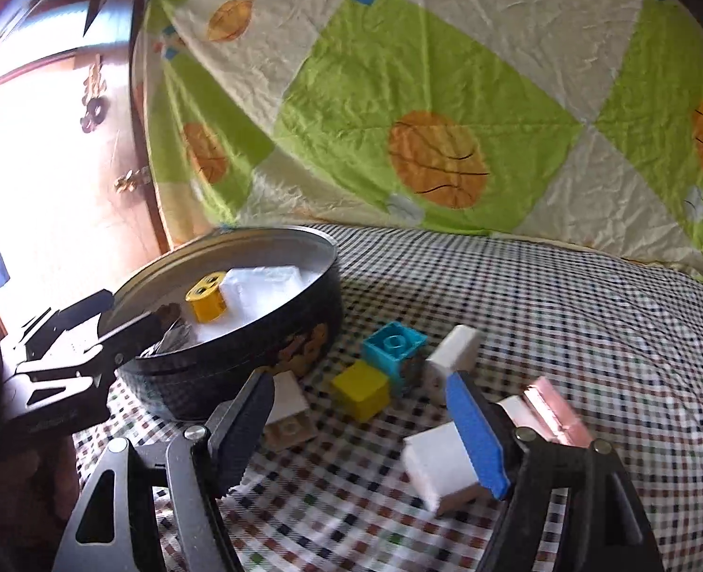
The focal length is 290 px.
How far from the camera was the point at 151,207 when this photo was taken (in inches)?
28.00

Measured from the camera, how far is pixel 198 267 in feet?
1.244

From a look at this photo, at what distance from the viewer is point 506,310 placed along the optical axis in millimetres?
272

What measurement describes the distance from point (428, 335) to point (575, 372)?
141 millimetres

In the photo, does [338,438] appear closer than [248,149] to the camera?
Yes

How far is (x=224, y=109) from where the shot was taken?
0.511 m

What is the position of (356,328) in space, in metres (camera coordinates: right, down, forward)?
(0.005, 0.040, 0.277)

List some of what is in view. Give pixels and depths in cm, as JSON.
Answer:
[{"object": "white plug", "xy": [453, 355], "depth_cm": 17.8}, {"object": "pink case", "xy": [552, 409], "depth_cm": 12.4}, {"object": "yellow cube", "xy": [363, 388], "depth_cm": 17.9}, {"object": "round metal tin", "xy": [271, 350], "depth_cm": 19.2}, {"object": "white carton", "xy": [443, 466], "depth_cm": 12.0}, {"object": "teal block", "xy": [394, 348], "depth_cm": 18.8}]

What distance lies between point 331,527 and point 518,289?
1.011 ft

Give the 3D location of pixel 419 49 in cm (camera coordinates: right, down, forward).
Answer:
(9.9, -35.6, 32.2)

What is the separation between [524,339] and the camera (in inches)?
9.04

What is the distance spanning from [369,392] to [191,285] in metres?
0.320

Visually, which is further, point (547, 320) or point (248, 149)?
point (248, 149)

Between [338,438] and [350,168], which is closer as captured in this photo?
[338,438]

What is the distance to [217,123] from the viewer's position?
0.528 meters

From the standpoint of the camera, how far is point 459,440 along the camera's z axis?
132 millimetres

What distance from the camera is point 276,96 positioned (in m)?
0.447

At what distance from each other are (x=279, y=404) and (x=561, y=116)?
0.488 m
